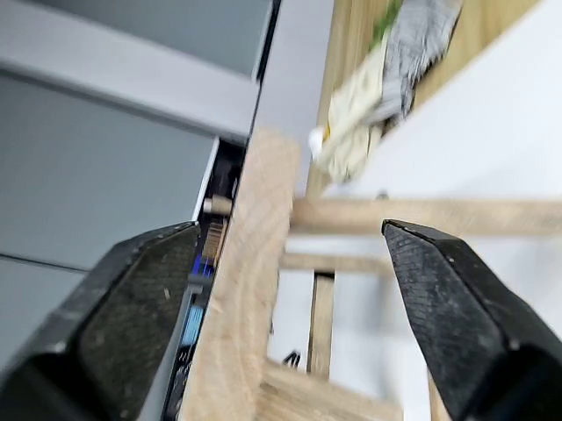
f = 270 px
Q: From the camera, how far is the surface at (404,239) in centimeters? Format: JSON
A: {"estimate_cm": 8.6}
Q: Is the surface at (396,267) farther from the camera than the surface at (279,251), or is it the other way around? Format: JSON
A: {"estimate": "surface at (279,251)"}
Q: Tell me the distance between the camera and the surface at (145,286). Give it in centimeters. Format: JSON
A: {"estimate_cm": 6.6}
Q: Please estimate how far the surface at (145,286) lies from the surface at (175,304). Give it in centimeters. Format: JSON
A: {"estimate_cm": 1.9}
